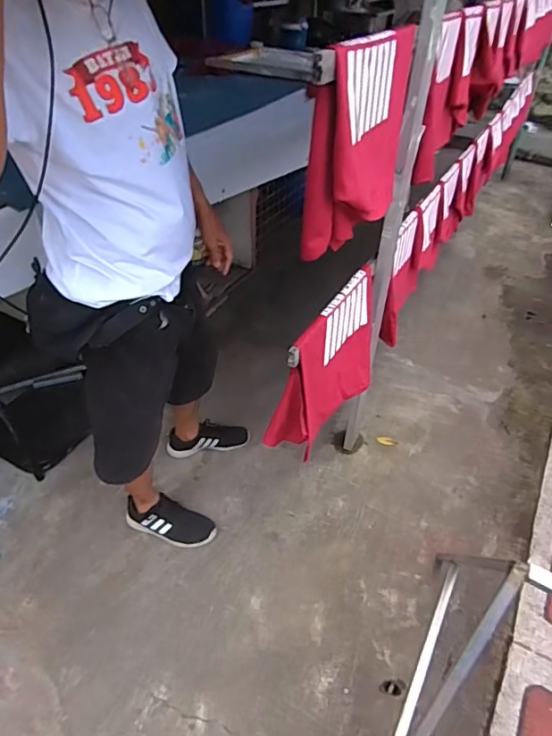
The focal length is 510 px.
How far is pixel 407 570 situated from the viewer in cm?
141.5

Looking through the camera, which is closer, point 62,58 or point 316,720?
point 62,58

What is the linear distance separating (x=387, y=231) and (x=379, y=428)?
2.530 feet

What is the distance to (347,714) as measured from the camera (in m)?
1.16

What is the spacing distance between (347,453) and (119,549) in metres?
0.77

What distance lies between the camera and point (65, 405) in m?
1.79

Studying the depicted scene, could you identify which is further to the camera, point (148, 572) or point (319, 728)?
point (148, 572)

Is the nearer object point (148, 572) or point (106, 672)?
point (106, 672)

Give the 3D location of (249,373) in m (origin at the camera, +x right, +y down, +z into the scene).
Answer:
(-0.091, 0.020, 1.754)

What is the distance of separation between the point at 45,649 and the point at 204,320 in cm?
89.0

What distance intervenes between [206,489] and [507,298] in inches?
68.26

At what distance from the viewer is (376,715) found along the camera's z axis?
45.65 inches

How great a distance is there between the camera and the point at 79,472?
1.64m

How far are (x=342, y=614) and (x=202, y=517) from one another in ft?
1.52

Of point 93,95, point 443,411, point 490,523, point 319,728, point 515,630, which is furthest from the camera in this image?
point 443,411

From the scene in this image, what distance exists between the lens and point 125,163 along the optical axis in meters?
0.84

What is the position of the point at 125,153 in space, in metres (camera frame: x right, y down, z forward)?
(-0.246, -0.351, 0.834)

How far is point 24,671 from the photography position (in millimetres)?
1205

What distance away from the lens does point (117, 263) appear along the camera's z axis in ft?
2.98

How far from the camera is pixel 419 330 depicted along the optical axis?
2.24 metres

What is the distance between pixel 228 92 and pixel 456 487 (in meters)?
1.72

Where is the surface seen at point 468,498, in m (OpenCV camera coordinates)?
(0.595, 0.405, 1.577)

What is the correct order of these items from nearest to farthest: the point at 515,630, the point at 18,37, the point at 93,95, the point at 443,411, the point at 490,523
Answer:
the point at 18,37, the point at 93,95, the point at 515,630, the point at 490,523, the point at 443,411
